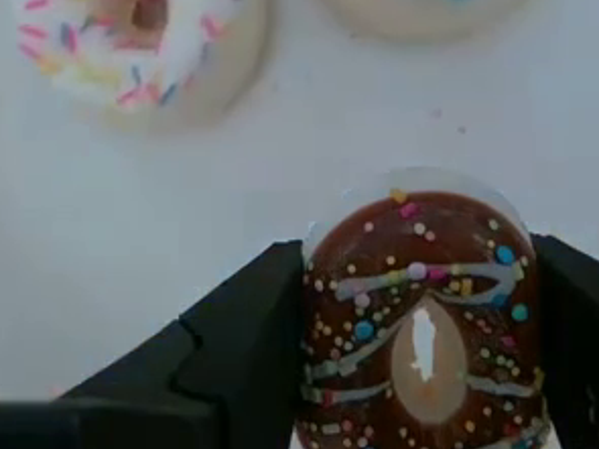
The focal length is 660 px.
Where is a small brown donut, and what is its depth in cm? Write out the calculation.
Position in the image: (425, 261)
Endpoints: (303, 344), (539, 344)
Size in pixels = 539 - 303 = 236 px
Actual size ~ 3.2 cm
Depth = focal length * actual size / size in pixels = 660 * 3.2 / 236 = 8.9 cm
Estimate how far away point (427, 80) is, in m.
0.144
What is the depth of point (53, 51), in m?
0.125
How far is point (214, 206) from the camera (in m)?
0.148
